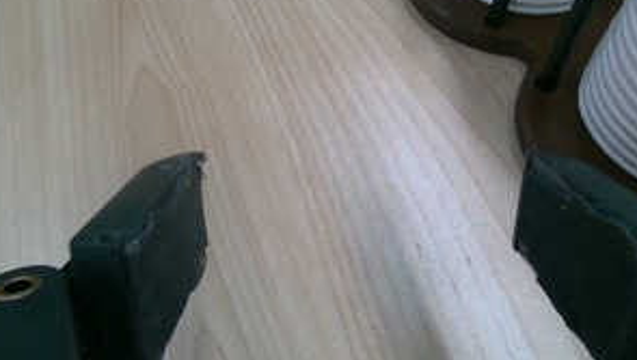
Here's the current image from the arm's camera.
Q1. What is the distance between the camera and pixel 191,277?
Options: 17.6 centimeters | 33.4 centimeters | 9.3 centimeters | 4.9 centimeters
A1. 9.3 centimeters

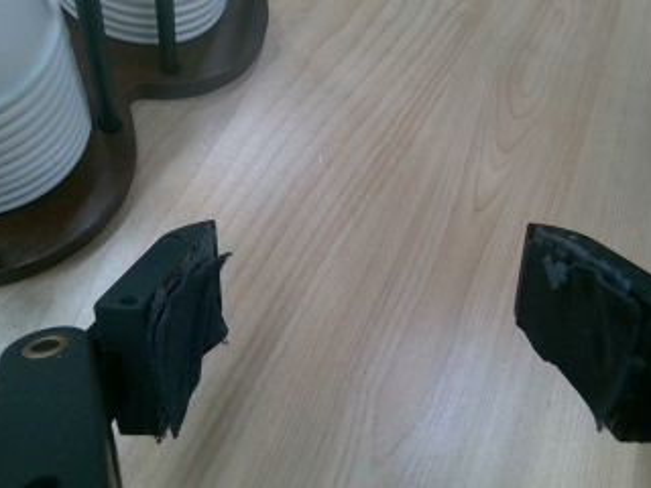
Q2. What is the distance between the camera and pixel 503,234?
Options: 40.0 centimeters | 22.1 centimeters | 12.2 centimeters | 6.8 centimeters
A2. 22.1 centimeters

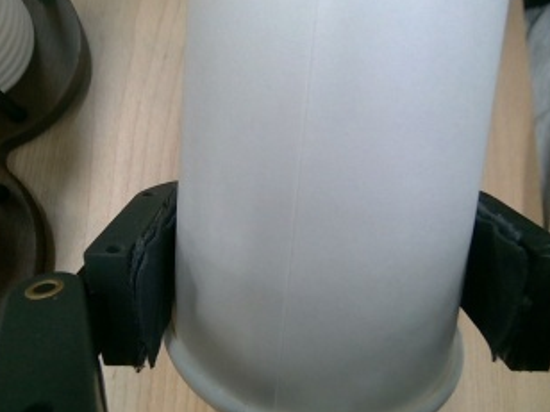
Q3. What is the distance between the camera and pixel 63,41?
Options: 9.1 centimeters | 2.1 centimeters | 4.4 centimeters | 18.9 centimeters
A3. 18.9 centimeters

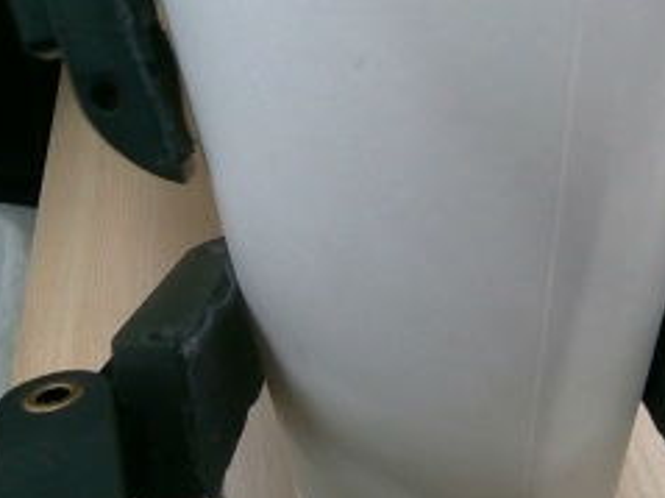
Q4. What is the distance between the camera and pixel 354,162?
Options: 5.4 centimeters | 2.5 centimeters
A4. 5.4 centimeters

